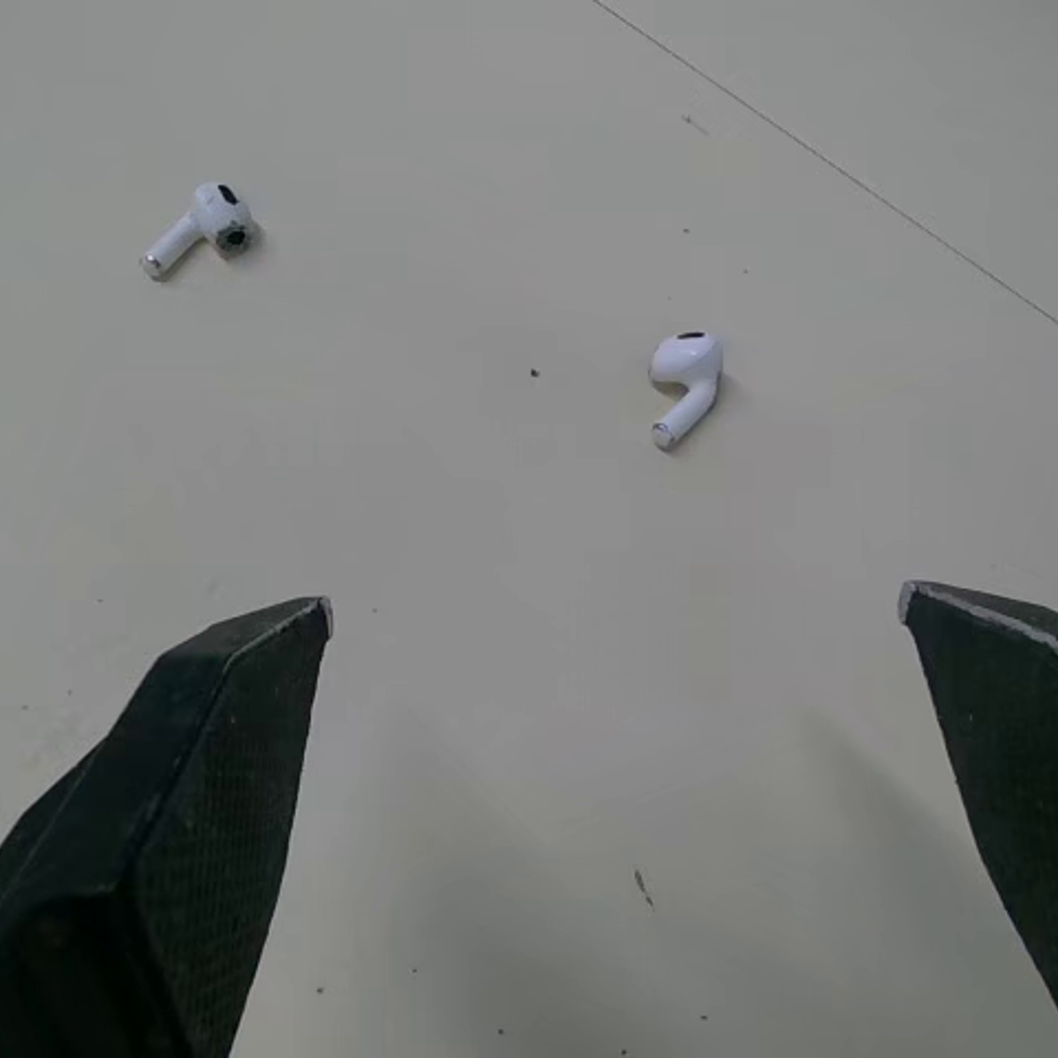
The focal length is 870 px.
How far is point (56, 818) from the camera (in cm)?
6.0
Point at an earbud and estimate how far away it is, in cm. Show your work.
Position in the image: (219, 219)
Edge pixels: (160, 238), (248, 210)
Span in pixels = √((248 − 160)² + (238 − 210)²) = 92 px
Real span ≈ 2.3 cm
Depth = focal length × real span ÷ span in pixels = 870 × 2.3 ÷ 92 = 21.7 cm
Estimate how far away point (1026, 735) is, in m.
0.078
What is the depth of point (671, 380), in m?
0.208
